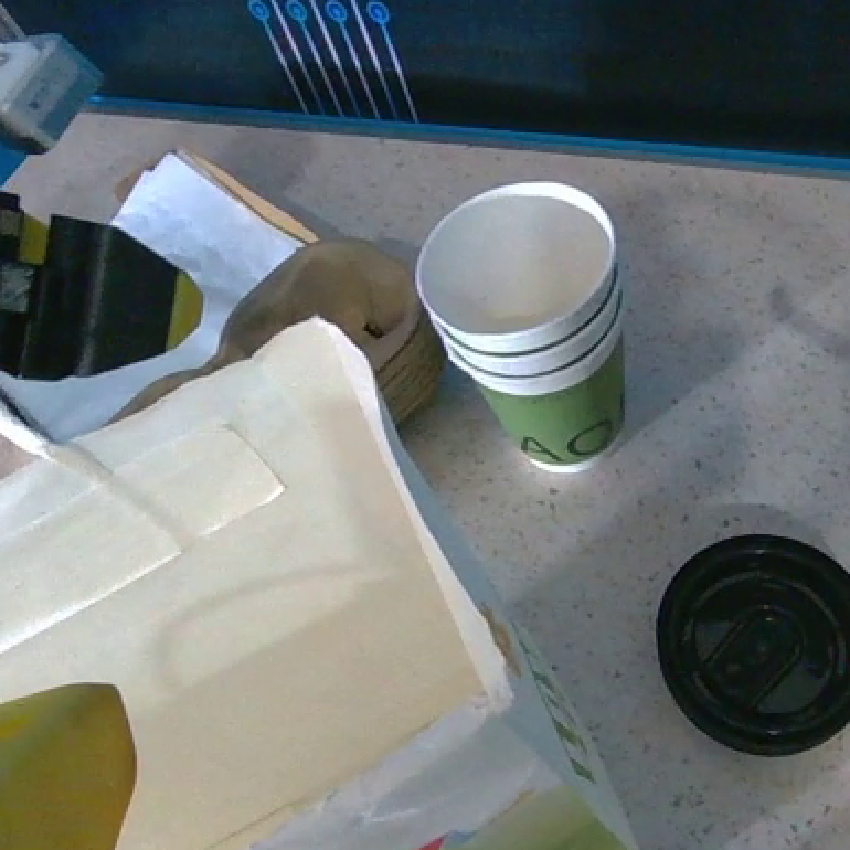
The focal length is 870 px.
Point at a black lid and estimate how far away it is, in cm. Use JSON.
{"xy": [765, 630], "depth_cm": 37.8}
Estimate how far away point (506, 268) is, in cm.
39.6
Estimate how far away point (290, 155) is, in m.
0.696
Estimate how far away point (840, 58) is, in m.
0.510
